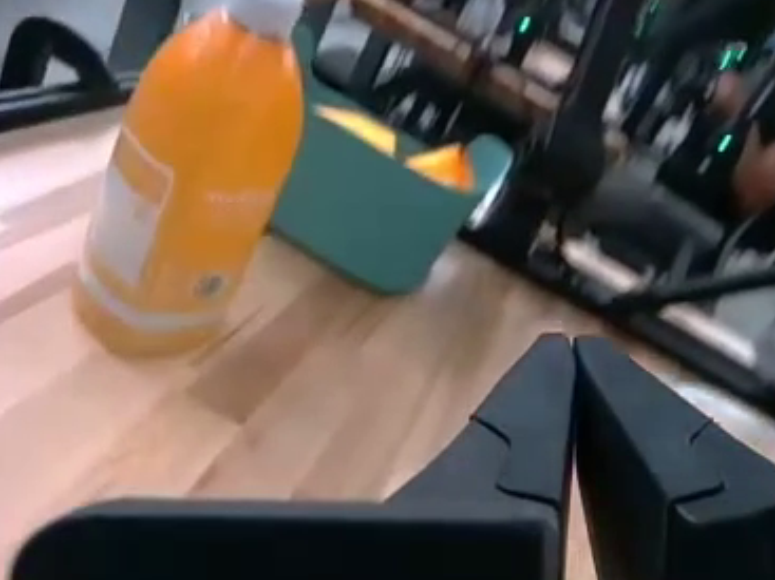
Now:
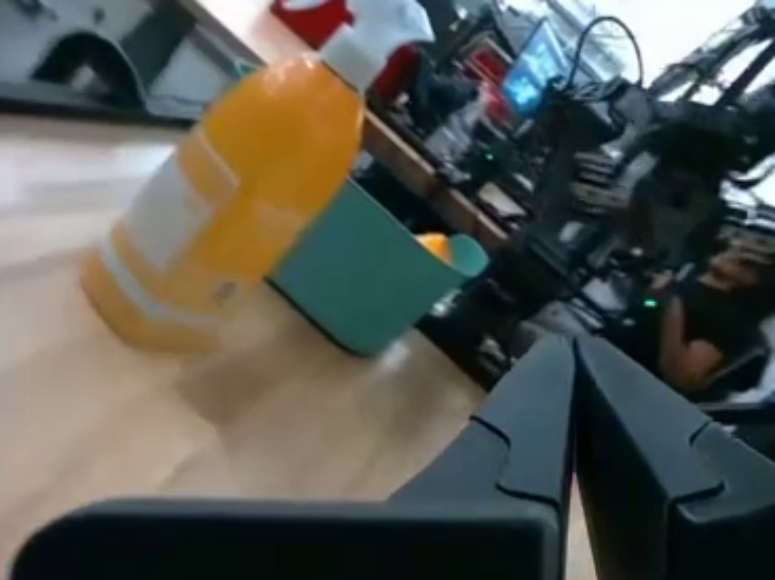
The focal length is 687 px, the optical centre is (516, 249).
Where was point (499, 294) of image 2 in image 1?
[536, 190]
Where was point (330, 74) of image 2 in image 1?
[240, 29]
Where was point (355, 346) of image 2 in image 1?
[387, 287]
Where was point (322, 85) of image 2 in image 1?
[234, 43]
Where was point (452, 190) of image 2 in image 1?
[494, 68]
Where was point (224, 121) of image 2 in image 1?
[144, 112]
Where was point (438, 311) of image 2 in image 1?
[476, 220]
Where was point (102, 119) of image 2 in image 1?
[75, 111]
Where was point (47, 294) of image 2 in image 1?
[38, 325]
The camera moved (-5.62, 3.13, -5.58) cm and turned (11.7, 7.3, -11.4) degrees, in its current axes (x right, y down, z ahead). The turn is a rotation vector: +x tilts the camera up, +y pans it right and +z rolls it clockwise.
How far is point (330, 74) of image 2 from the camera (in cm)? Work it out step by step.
Same point in image 1: (240, 29)
Lens distortion: small
With the camera's turn undone = (240, 29) rotated by (-11.7, -7.3, 11.4) degrees = (187, 109)
Parallax in x = 187 - 330 = -143 px
Pixels from centre = 187 - 516 = -329 px
Depth = (focal length * move right - pixels from centre * move ahead) / parallax = (687 * (-5.62) - (-329) * (-5.58)) / (-143) = (-3860.94 - 1835.82) / (-143) = -5696.76 / (-143) = 39.8 cm
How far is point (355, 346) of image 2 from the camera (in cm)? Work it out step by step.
Same point in image 1: (387, 287)
Lens distortion: small
With the camera's turn undone = (387, 287) rotated by (-11.7, -7.3, 11.4) degrees = (269, 397)
Parallax in x = 269 - 355 = -86 px
Pixels from centre = 269 - 516 = -247 px
Depth = (focal length * move right - pixels from centre * move ahead) / parallax = (687 * (-5.62) - (-247) * (-5.58)) / (-86) = (-3860.94 - 1378.26) / (-86) = -5239.2 / (-86) = 60.9 cm
